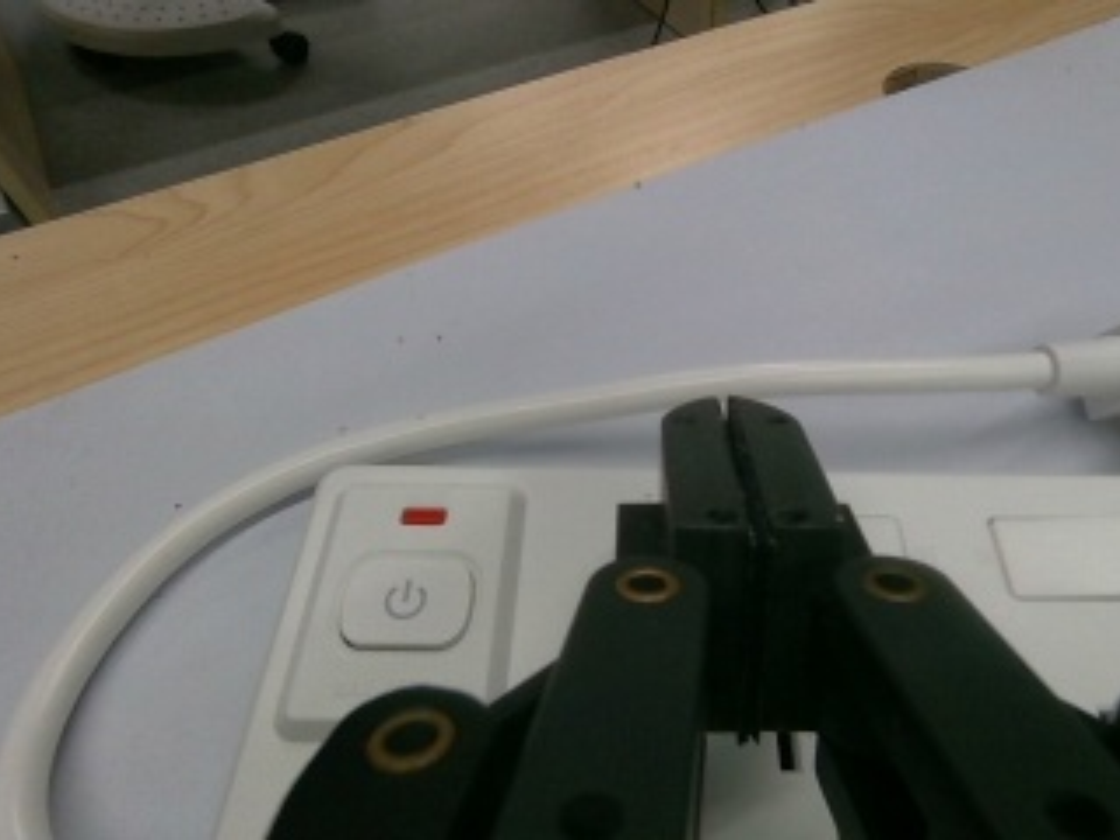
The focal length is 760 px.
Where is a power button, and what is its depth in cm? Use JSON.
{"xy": [411, 589], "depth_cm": 10.7}
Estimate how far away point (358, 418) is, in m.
0.158
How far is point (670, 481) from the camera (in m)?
0.085
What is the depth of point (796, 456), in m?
0.088
